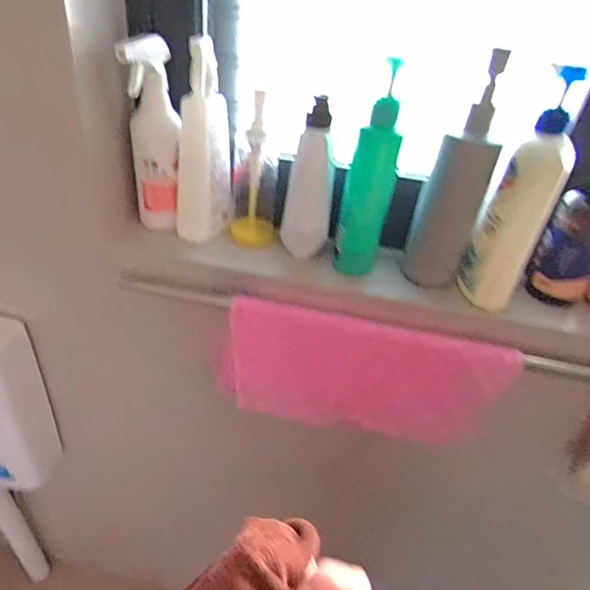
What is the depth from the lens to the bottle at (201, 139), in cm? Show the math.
Opposite edges: (205, 35), (203, 242)
Real span parallel to the image plane ≈ 26.3 cm
Span in pixels = √((205 − 203)² + (242 − 35)²) = 207 px
Focal length ≈ 470 px
Depth = focal length × real span / span in pixels = 470 × 26.3 / 207 = 59.7 cm
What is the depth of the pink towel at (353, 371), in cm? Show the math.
Opposite edges: (227, 324), (514, 381)
Real span parallel to the image plane ≈ 40.6 cm
Span in pixels = √((514 − 227)² + (381 − 324)²) = 293 px
Depth = focal length × real span / span in pixels = 470 × 40.6 / 293 = 65.1 cm
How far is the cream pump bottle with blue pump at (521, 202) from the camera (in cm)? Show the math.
Opposite edges: (586, 69), (473, 305)
Real span parallel to the image plane ≈ 29.4 cm
Span in pixels = √((586 − 473)² + (305 − 69)²) = 262 px
Depth = focal length × real span / span in pixels = 470 × 29.4 / 262 = 52.7 cm
